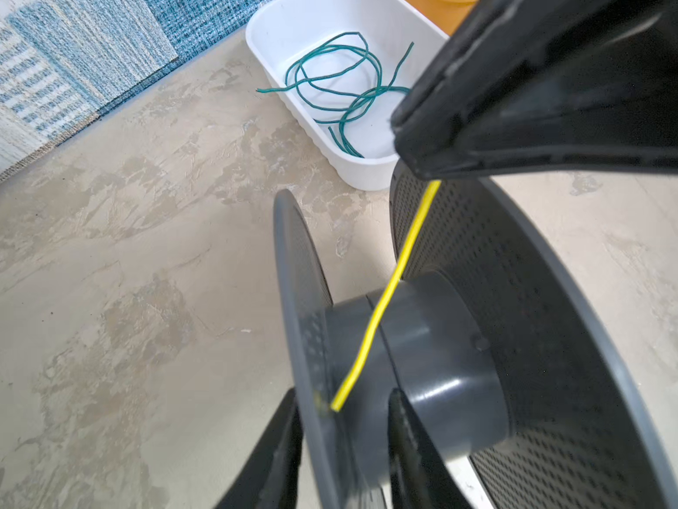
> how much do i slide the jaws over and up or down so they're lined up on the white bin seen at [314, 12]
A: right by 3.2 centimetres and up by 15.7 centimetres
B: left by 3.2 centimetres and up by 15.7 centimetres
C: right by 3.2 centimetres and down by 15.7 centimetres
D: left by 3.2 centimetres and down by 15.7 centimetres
B: left by 3.2 centimetres and up by 15.7 centimetres
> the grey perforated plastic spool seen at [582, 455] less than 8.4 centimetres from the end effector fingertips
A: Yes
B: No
A: Yes
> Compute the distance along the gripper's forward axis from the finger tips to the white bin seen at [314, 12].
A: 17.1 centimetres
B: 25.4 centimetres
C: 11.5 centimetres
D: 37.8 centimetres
D: 37.8 centimetres
